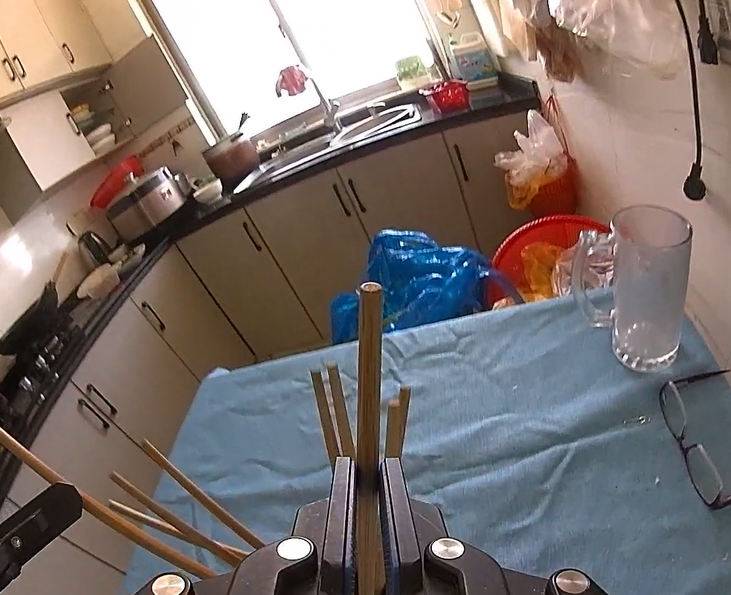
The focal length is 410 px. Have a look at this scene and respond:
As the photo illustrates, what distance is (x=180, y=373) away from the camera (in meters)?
1.34

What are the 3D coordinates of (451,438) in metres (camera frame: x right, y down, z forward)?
(0.084, 0.134, 0.367)

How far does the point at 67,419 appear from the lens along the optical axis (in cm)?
83.4

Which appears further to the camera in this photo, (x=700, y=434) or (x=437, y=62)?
(x=437, y=62)

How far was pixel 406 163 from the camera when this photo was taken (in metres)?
1.27

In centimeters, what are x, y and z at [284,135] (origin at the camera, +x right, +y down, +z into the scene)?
(-37.5, -77.6, 178.7)

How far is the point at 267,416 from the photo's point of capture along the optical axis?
19.49 inches

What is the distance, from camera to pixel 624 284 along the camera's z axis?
0.32m

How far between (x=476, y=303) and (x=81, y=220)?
1827 millimetres

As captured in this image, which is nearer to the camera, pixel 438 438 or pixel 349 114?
pixel 438 438

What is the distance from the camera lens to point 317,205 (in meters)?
1.38

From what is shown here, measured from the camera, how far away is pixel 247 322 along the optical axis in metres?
1.72

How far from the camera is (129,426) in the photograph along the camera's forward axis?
1.04m

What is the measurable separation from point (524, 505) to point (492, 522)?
3.1 cm

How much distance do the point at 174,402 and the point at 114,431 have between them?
29.3cm

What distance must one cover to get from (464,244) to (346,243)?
0.42 metres

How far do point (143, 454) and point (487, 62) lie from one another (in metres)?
1.86

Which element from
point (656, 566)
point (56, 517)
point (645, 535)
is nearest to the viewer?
point (56, 517)

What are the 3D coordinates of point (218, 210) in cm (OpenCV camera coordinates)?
(-53.7, -33.7, 141.0)

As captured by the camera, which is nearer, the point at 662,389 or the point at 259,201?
the point at 662,389

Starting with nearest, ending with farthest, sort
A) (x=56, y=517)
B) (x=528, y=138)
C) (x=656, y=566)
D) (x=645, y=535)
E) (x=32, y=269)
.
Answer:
(x=56, y=517)
(x=656, y=566)
(x=645, y=535)
(x=528, y=138)
(x=32, y=269)

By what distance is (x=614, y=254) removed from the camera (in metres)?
0.32

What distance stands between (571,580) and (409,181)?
4.345 ft
